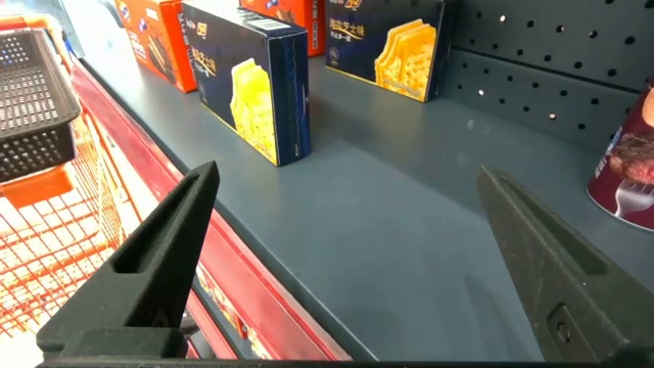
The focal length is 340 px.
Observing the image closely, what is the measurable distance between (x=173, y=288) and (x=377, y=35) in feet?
1.21

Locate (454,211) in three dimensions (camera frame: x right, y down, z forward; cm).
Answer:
(9.8, 2.0, 25.1)

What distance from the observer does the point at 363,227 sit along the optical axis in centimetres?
23.7

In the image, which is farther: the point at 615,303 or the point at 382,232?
the point at 382,232

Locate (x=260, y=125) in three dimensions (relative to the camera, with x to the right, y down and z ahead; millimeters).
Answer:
(-53, -49, 275)

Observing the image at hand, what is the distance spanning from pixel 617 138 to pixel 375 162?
17.3cm

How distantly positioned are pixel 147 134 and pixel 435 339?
31.1 cm

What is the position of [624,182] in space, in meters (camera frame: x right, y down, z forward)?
(0.208, -0.001, 0.229)

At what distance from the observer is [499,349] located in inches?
6.94

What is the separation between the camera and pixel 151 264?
0.08m

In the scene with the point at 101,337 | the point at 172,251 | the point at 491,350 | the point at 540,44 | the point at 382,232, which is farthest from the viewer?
the point at 540,44

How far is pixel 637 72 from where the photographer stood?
262 millimetres

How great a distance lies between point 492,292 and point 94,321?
0.20 m

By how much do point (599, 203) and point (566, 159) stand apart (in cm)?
6.5

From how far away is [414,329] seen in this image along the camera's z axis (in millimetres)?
182

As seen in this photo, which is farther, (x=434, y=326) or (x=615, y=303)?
(x=434, y=326)

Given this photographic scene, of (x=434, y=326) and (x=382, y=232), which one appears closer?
(x=434, y=326)

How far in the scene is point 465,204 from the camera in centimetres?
25.6

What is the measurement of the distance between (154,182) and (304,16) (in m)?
0.30

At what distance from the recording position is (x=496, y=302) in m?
0.20

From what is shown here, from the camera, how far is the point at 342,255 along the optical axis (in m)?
0.22

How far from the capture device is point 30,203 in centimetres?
50.3

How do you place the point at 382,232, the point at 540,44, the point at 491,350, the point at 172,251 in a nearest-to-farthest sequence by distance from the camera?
the point at 172,251 → the point at 491,350 → the point at 382,232 → the point at 540,44
